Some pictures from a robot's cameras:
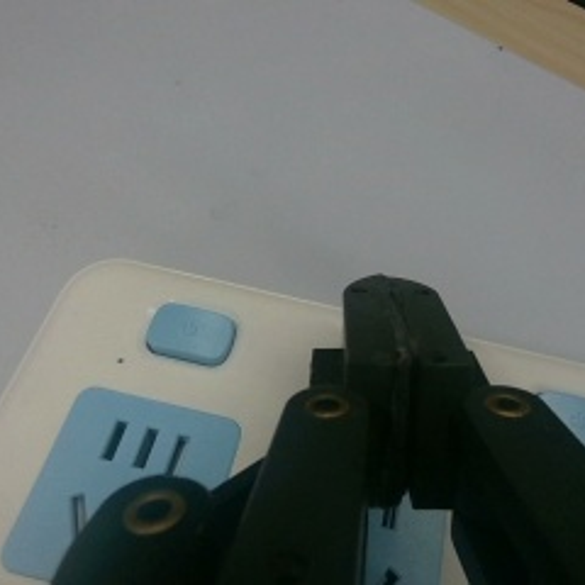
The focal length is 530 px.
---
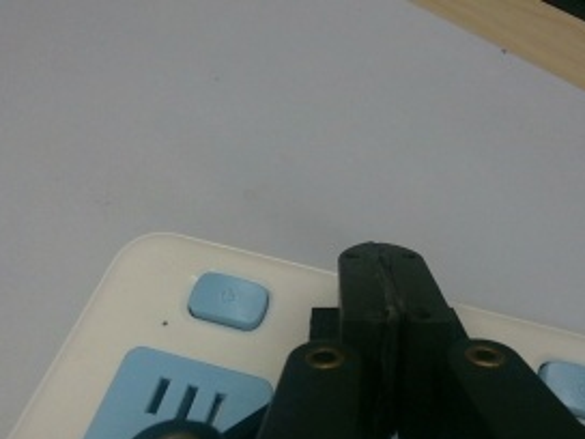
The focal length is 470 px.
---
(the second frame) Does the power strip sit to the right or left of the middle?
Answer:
left
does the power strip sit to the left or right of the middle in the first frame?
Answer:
left
